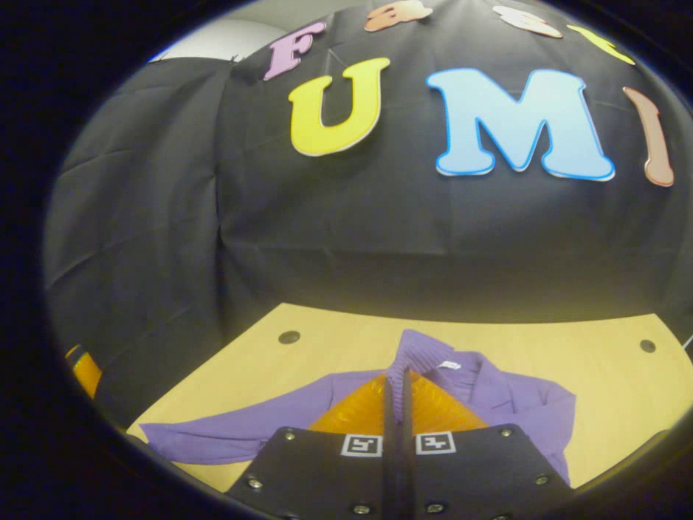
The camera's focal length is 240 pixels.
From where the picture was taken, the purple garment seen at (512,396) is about 22.6 cm away.
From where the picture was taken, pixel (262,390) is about 34.6 cm away.
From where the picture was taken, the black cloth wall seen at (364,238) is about 54.7 cm away.
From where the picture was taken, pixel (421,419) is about 7.8 cm away.
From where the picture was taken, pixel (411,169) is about 44.4 cm away.
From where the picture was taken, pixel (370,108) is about 44.8 cm away.
